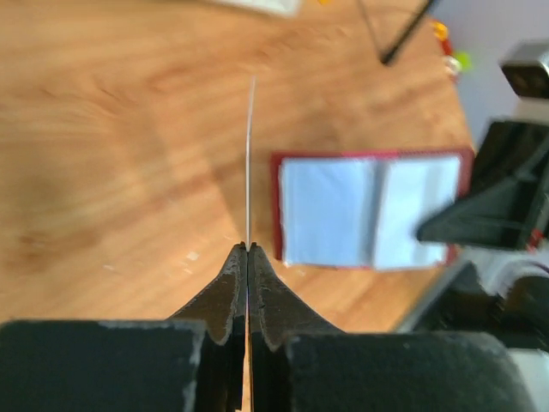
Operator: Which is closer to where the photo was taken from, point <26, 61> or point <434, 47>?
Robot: point <26, 61>
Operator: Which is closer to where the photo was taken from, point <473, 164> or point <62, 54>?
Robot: point <62, 54>
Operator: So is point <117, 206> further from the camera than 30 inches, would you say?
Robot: no
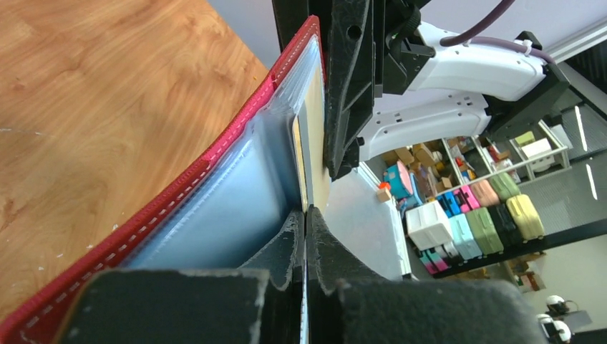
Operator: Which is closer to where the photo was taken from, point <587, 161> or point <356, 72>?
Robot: point <356, 72>
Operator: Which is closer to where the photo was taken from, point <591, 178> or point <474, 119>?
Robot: point <474, 119>
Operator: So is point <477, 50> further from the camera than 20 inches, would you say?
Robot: no
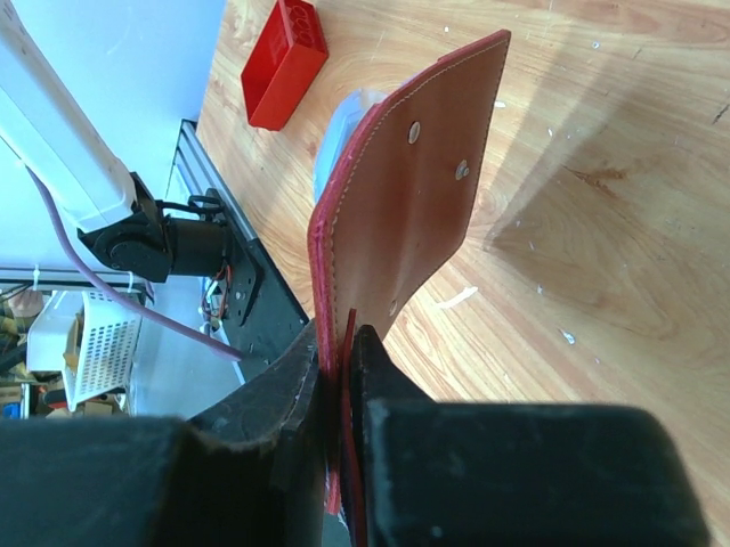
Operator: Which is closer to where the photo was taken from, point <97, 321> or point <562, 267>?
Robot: point <562, 267>
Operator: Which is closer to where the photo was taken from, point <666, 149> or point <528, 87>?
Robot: point <666, 149>
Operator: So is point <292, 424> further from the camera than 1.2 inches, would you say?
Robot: yes
